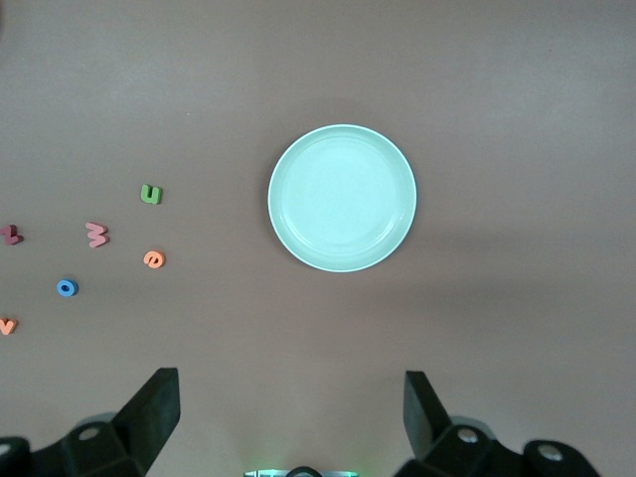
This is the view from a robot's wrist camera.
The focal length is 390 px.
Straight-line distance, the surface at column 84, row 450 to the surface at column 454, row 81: twenty-one inches.
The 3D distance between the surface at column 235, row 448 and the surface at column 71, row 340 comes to twelve inches.
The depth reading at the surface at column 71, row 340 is twenty-three inches.
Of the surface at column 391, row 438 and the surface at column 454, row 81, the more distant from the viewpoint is the surface at column 391, row 438.
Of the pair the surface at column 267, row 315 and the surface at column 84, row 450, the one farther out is the surface at column 267, row 315.
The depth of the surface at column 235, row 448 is twenty-five inches.
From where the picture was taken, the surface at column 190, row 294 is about twenty-two inches away.
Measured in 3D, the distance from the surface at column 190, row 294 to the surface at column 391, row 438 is sixteen inches.
